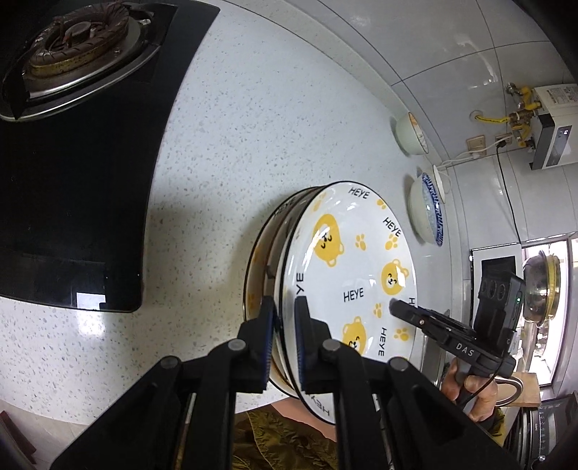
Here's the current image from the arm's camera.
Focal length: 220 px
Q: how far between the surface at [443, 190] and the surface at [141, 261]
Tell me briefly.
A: That's roughly 71.6 cm.
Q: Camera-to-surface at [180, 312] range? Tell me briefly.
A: Depth: 13.6 cm.
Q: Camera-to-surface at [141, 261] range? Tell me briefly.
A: Around 12.3 cm.
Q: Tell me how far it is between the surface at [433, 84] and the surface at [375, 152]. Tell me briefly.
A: I'd say 31.7 cm.
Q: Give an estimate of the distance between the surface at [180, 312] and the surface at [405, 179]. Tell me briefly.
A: Estimated: 49.9 cm.
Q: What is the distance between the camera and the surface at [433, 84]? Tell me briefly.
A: 35.5 cm, roughly.
